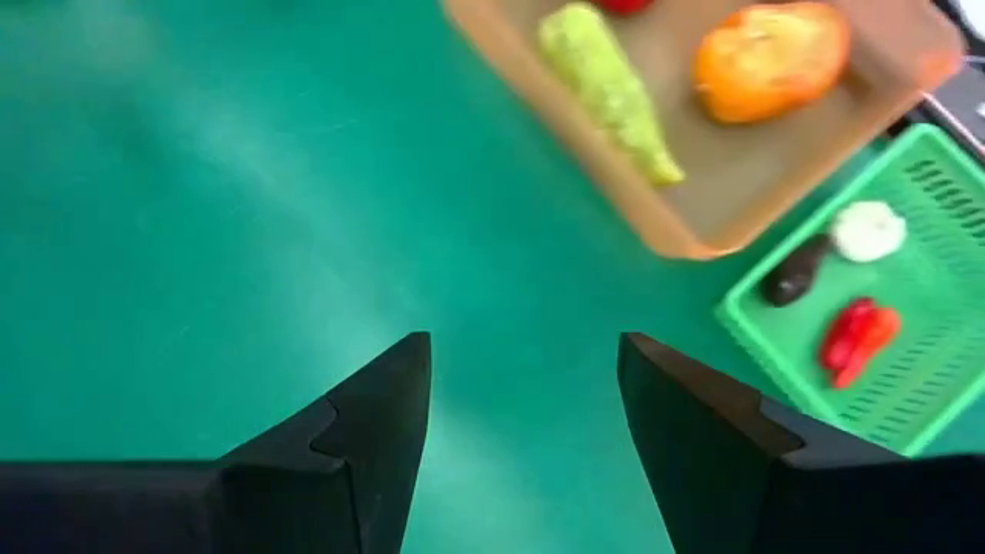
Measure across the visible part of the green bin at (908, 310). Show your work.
True size ≈ 11.5 cm
Opposite edges: (816, 209), (976, 384)
Size in pixels = sqrt((976 - 816)^2 + (384 - 209)^2) = 237 px
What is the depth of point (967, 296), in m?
0.291
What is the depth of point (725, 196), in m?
0.313
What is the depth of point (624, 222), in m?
0.313
